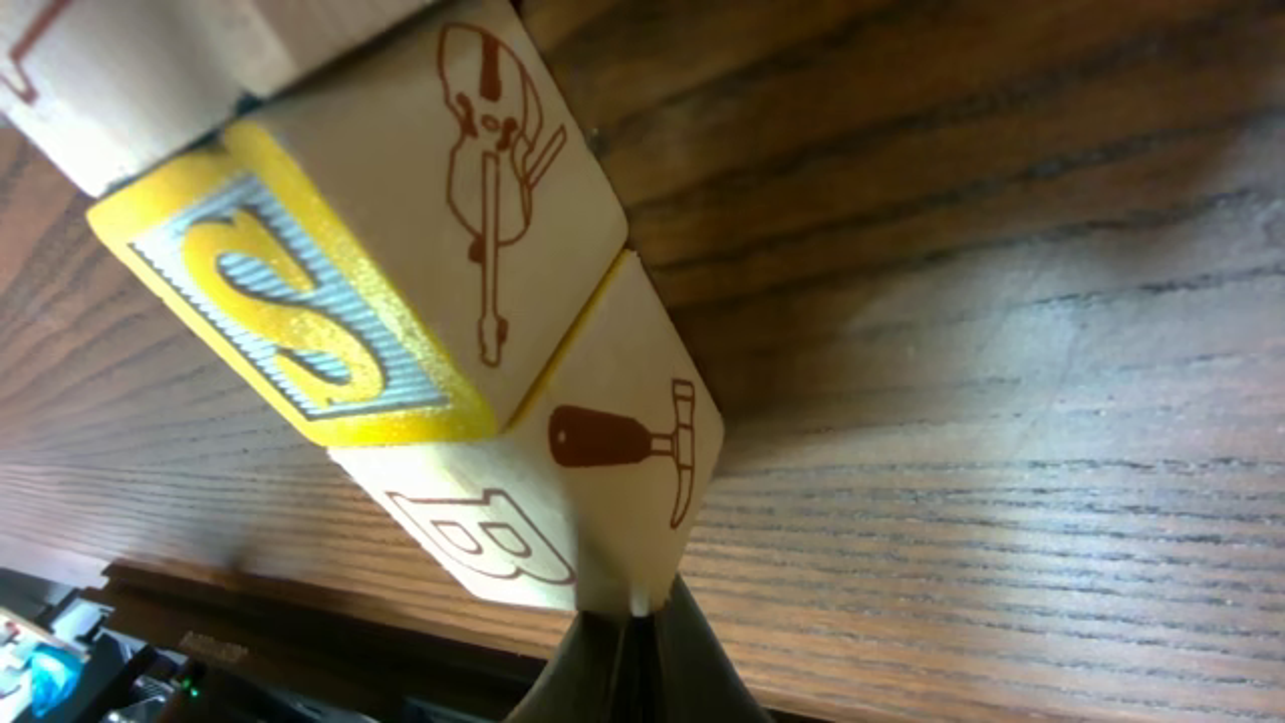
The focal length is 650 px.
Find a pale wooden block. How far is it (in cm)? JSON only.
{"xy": [376, 242], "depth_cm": 4.7}
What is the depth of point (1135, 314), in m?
0.061
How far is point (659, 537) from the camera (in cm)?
7.6
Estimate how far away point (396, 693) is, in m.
0.209
